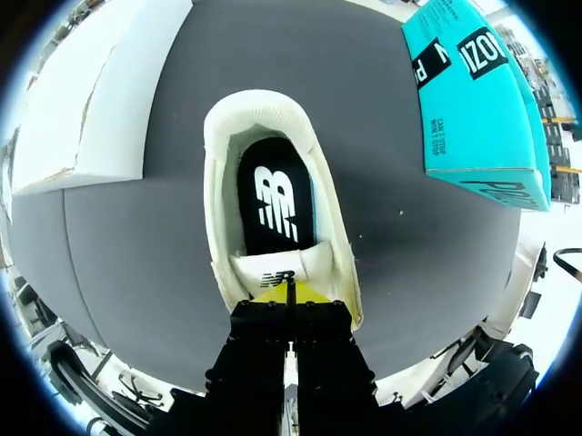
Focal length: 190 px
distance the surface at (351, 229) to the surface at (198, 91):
224 mm
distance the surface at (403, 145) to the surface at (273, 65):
176 mm
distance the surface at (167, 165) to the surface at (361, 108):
218 mm
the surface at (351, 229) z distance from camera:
198 mm
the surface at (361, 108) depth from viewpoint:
182 mm
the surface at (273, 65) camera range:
164 mm
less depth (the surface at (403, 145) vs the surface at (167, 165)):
the surface at (167, 165)
